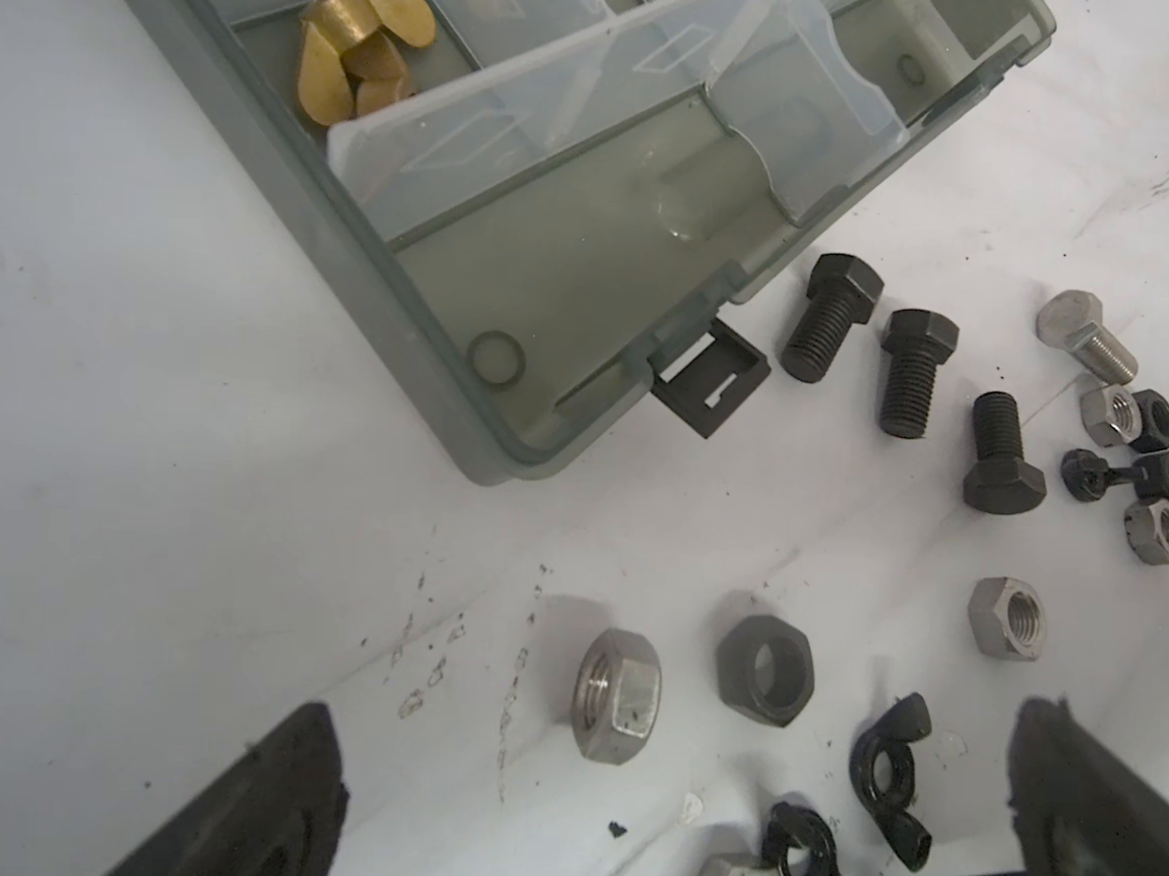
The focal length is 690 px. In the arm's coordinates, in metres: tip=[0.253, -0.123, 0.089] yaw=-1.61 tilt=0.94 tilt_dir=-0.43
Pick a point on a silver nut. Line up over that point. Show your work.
Silver nut: at (617, 690)
Spot straight below the gripper: (509, 704)
Gap right in the picture ≈ 0.018 m
Gap up in the picture ≈ 0.004 m
Picture right, in the arm's axes = (cos(yaw), sin(yaw)) = (cos(-1.61), sin(-1.61)) = (-0.039, -0.999)
Picture up, in the arm's axes = (-sin(yaw), cos(yaw)) = (0.999, -0.039)
Move = gap right × picture right + gap up × picture up = 0.018 × (-0.039, -0.999) + 0.004 × (0.999, -0.039) = (0.003, -0.018) m
New position = tip + move = (0.253, -0.123) + (0.003, -0.018) = (0.256, -0.141) m
Length of the move = √(0.003² + (-0.018)²) = 0.018 m
Lined up before the move (within 0.02 m)? 0.018 < 0.02, so yes
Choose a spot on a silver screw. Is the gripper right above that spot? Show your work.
Silver screw: at (1070, 330)
Spot straight below the gripper: (509, 704)
Gap right in the picture ≈ 0.230 m
Gap up in the picture ≈ 0.128 m
Picture right, in the arm's axes = (cos(yaw), sin(yaw)) = (cos(-1.61), sin(-1.61)) = (-0.039, -0.999)
Picture up, in the arm's axes = (-sin(yaw), cos(yaw)) = (0.999, -0.039)
Move = gap right × picture right + gap up × picture up = 0.230 × (-0.039, -0.999) + 0.128 × (0.999, -0.039) = (0.119, -0.235) m
New position = tip + move = (0.253, -0.123) + (0.119, -0.235) = (0.372, -0.358) m
Length of the move = √(0.119² + (-0.235)²) = 0.263 m
Lined up (within 0.02 m)? 0.263 ≥ 0.02, so no
